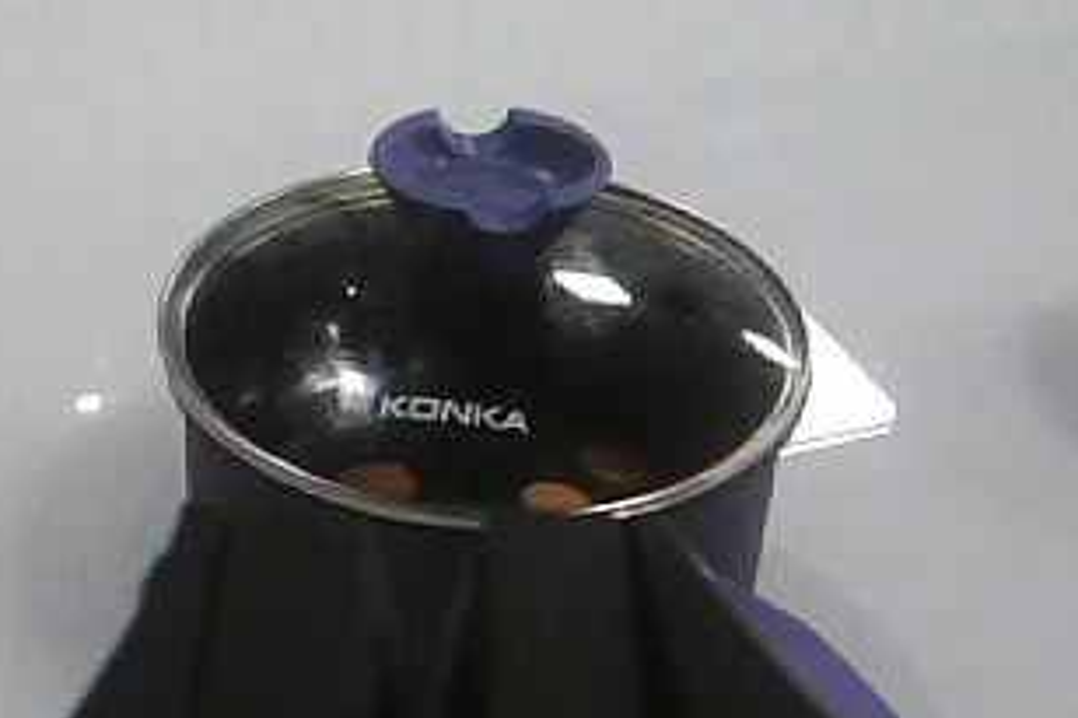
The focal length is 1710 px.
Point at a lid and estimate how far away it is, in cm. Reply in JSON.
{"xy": [537, 285], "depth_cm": 43.4}
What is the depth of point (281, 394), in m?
0.430
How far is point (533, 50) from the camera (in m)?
0.823
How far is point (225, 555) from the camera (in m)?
0.106
